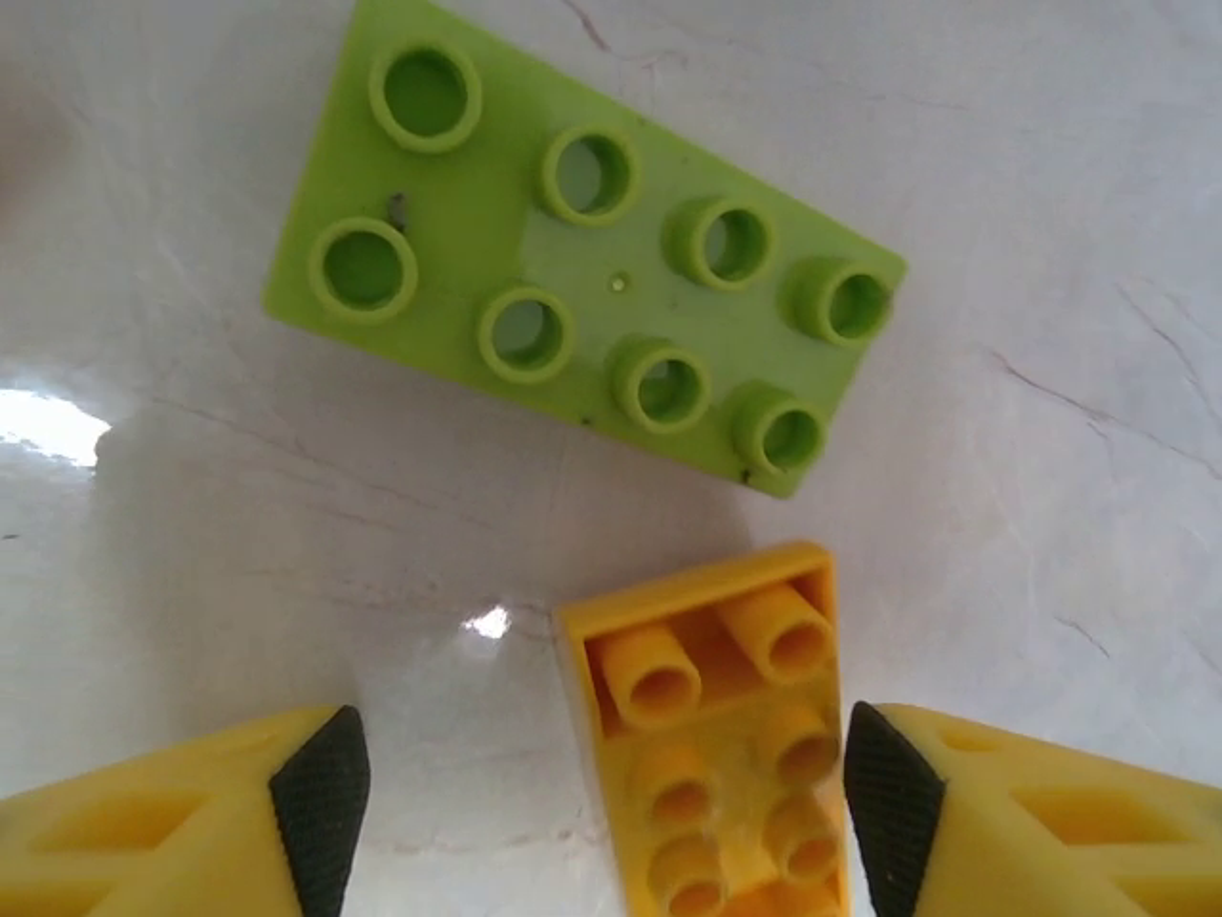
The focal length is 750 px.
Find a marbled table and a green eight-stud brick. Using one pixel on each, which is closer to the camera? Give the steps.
Marbled table: pixel (1032, 287), depth ≈ 10.3 cm
Green eight-stud brick: pixel (583, 316), depth ≈ 7.7 cm
Depths: 7.7 < 10.3
Answer: green eight-stud brick
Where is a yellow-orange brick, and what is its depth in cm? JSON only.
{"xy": [716, 774], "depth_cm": 9.0}
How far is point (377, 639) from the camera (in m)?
0.09
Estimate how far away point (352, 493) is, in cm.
8.7
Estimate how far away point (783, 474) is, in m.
0.09
